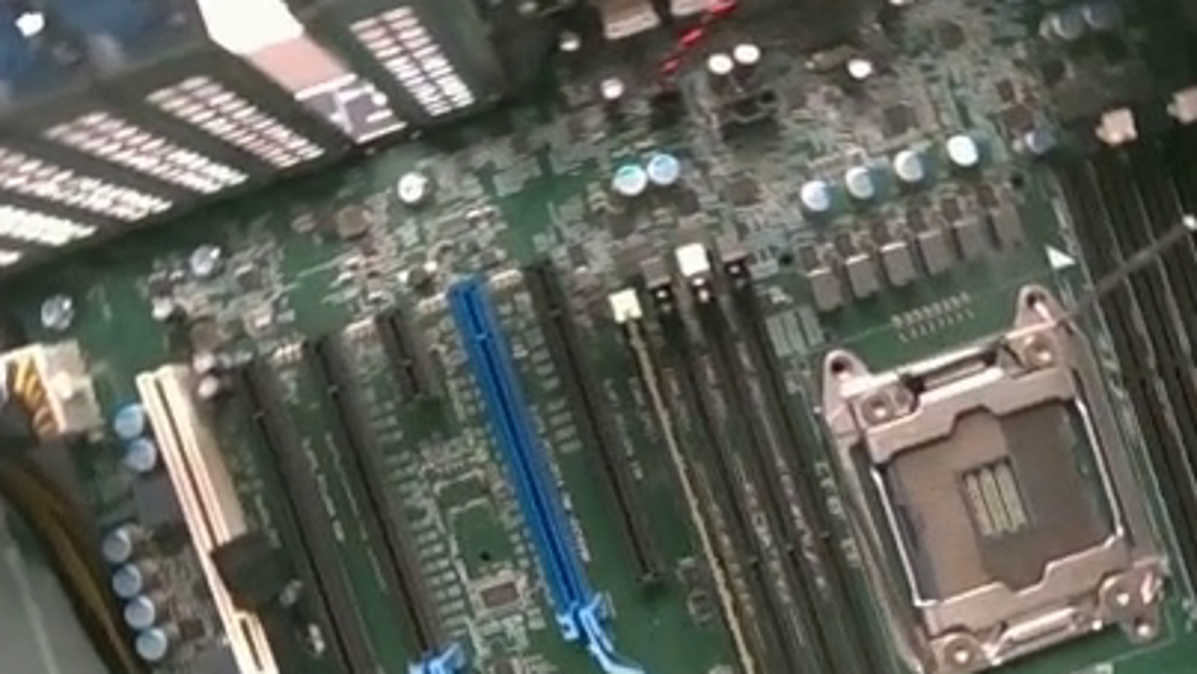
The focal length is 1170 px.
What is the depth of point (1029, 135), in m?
0.314
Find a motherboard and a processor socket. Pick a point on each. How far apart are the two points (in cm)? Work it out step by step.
Motherboard: pixel (830, 366), depth ≈ 32.0 cm
Processor socket: pixel (999, 509), depth ≈ 32.1 cm
Gap across the image ≈ 6.1 cm
Depth gap = 32.1 − 32.0 = 0.1 cm
Total distance = √(gap across the image² + depth gap²) = √(6.1² + 0.1²) = 6.1 cm
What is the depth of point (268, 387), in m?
0.310
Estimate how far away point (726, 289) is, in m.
0.316
